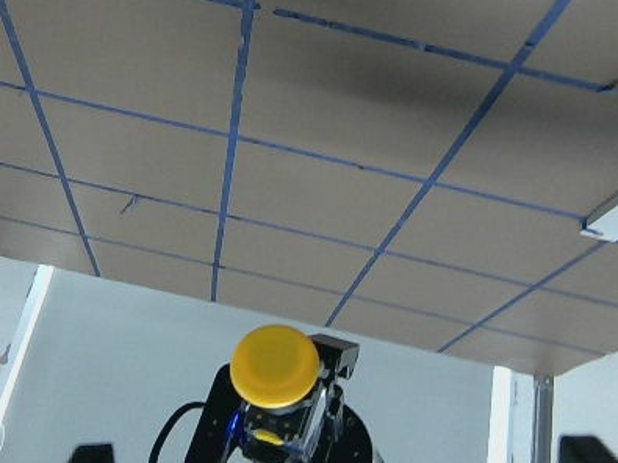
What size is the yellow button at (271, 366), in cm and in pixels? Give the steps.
Physical size ~ 5.1 cm
Endpoints: (230, 366), (318, 366)
Apparent size = 318 - 230 = 88 px
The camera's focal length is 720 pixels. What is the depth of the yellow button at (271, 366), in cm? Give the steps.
Distance from the camera = focal length * physical size / apparent size = 720 * 5.1 / 88 = 41.7 cm
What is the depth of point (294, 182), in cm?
92.9
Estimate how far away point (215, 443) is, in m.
0.506
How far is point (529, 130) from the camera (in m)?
0.725
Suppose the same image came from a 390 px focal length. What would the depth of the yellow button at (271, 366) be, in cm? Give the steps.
Distance from the camera = focal length * physical size / apparent size = 390 * 5.1 / 88 = 22.6 cm
